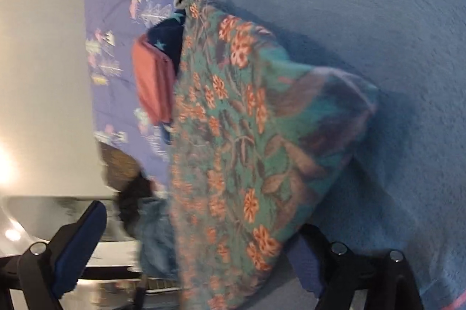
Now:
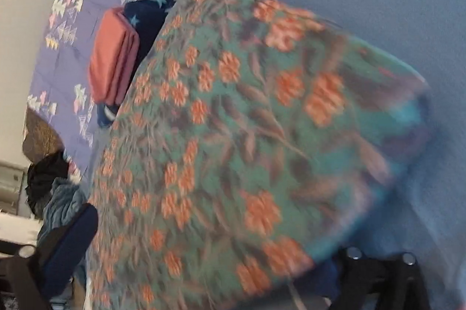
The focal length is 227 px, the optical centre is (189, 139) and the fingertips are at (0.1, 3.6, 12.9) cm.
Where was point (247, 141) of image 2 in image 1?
[241, 147]
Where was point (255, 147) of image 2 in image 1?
[245, 151]
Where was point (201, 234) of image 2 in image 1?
[231, 227]
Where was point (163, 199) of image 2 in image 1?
[210, 201]
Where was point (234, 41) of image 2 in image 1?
[214, 64]
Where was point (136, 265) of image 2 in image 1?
[204, 260]
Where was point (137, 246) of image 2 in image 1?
[202, 243]
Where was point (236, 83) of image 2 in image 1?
[227, 99]
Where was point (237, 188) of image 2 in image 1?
[240, 187]
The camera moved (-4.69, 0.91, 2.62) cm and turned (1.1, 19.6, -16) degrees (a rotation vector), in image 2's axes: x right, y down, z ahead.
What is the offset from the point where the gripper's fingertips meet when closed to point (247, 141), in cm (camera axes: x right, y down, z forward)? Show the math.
In image 1: (241, 147)
Lens distortion: small
Without the rotation = (241, 147) rotated by (-1.1, -19.6, 16) degrees = (159, 154)
Disparity in x = 159 − 247 = -88 px
Pixels from centre = 159 − 189 = -30 px
Depth = (focal length × move right − pixels from centre × move ahead) / disparity = (227 × (-4.69) − (-30) × 2.62) / (-88) = (-1064.63 − (-78.6)) / (-88) = -986.03 / (-88) = 11.2 cm
Right of the camera = (x − centre x) × depth / focal length = (247 − 189) × 11.2 / 227 = 2.9 cm
Down from the camera = (y − centre y) × depth / focal length = (141 − 139) × 11.2 / 227 = 0.1 cm
Offset = (right, down, depth) − fingertips = (2.9, 0.1, 11.2) − (0.1, 3.6, 12.9) = (2.8, -3.5, -1.7) cm
Between the fingers? no
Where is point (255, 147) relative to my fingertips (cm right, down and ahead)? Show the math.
In image 1: (245, 151)
Lens distortion: small
Without the rotation = (245, 151) rotated by (-1.1, -19.6, 16) degrees = (161, 159)
Disparity in x = 161 − 255 = -94 px
Pixels from centre = 161 − 189 = -28 px
Depth = (focal length × move right − pixels from centre × move ahead) / disparity = (227 × (-4.69) − (-28) × 2.62) / (-94) = (-1064.63 − (-73.36)) / (-94) = -991.27 / (-94) = 10.5 cm
Right of the camera ≈ 3.2 cm
Down from the camera ≈ 0.4 cm
Offset = (right, down, depth) − fingertips = (3.2, 0.4, 10.5) − (0.1, 3.6, 12.9) = (3.1, -3.2, -2.4) cm
Between the fingers? no
